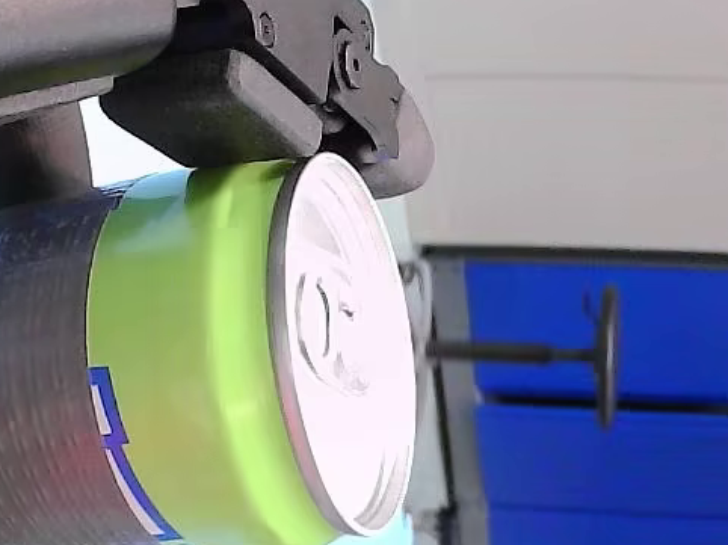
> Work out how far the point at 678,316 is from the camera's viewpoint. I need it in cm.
Depth: 259.6cm.
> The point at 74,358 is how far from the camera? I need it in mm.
About 122mm.
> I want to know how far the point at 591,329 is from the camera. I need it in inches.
Approximately 106.6in.
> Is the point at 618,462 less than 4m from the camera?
yes
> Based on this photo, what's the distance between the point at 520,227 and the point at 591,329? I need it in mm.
My estimate is 355mm.
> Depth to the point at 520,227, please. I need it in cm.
About 262.9cm.
